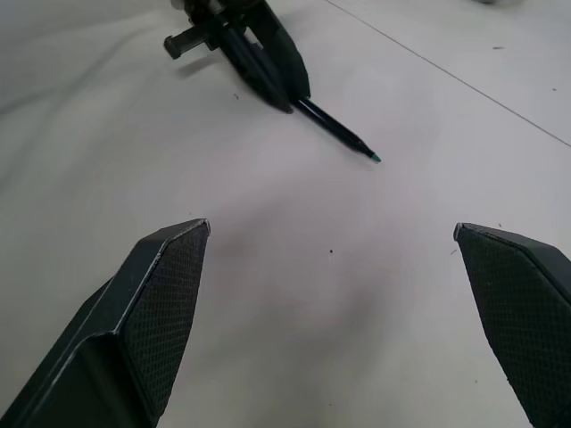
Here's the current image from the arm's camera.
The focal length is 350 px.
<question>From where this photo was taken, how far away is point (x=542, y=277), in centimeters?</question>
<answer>6.6 cm</answer>
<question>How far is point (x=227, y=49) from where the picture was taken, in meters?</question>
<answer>0.280 m</answer>
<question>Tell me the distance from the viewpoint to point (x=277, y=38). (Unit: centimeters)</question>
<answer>27.3 cm</answer>
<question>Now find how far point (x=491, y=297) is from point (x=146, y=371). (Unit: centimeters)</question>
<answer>7.9 cm</answer>
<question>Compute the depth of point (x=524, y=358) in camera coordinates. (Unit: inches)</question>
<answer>2.8 in</answer>
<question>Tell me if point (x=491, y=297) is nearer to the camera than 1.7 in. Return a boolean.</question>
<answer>False</answer>
